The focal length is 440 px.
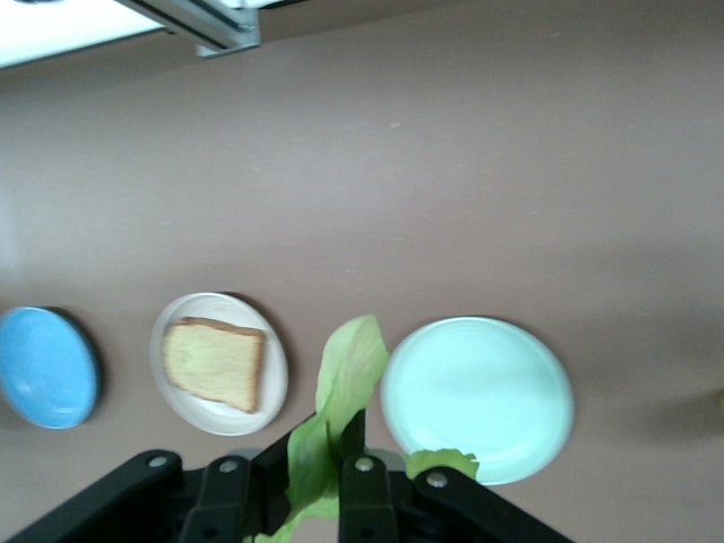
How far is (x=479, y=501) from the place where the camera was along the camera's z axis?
10.1 centimetres

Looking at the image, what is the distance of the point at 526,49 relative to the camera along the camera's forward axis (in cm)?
43.1

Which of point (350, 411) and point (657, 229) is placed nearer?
point (350, 411)

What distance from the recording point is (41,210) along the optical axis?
2.156ft

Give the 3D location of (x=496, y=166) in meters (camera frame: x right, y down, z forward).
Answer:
(0.138, -0.112, 0.458)

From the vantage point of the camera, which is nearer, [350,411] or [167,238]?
[350,411]

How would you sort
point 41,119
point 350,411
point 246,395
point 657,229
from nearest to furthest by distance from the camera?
point 350,411
point 657,229
point 246,395
point 41,119

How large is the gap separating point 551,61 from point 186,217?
469 mm

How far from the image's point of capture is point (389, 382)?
513 mm

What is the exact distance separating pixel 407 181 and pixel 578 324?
9.39 inches

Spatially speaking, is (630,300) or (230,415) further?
(230,415)

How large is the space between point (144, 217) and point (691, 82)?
645 mm

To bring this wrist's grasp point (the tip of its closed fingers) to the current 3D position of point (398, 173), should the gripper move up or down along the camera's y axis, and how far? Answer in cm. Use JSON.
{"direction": "up", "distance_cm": 17.1}

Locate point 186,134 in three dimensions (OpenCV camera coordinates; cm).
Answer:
(-23.0, -18.0, 56.1)

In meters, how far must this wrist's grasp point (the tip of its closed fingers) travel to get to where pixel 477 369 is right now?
0.363

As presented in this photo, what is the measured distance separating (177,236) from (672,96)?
1.915 ft

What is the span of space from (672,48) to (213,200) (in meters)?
0.518

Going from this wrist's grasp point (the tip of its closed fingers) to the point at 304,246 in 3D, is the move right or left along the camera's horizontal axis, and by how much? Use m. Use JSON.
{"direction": "left", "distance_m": 0.063}

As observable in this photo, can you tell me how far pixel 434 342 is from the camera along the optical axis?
19.69 inches

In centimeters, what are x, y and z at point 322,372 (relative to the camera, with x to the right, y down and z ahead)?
(-1.3, 3.1, 13.6)

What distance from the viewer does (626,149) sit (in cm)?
42.1

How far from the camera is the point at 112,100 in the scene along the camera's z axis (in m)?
0.585

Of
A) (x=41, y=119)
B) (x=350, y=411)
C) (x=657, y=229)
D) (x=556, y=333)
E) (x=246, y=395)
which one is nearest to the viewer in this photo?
(x=350, y=411)

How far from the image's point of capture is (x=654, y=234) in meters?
0.426

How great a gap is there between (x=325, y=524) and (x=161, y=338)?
342 millimetres

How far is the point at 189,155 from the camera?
1.853 ft

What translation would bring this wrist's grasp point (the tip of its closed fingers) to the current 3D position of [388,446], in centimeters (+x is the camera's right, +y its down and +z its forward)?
(4.1, 15.9, 38.8)
